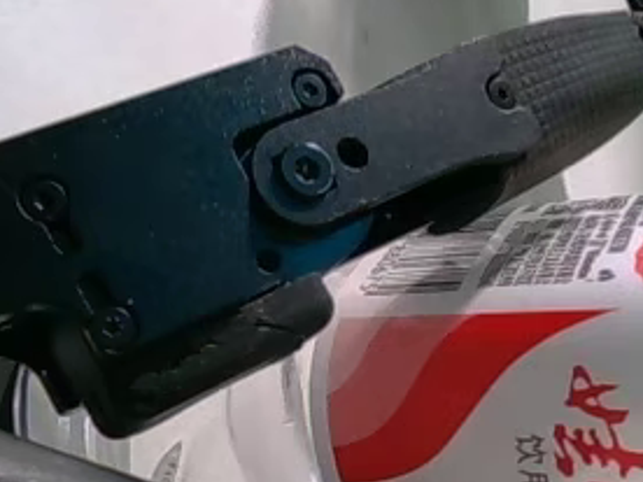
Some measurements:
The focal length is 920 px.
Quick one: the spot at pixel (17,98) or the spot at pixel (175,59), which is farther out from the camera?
The spot at pixel (175,59)
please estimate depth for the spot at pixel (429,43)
32.1 cm
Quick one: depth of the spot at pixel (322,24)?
26.1 cm
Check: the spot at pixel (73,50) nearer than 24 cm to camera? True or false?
True
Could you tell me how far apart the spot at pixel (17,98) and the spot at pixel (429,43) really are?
18.2 cm
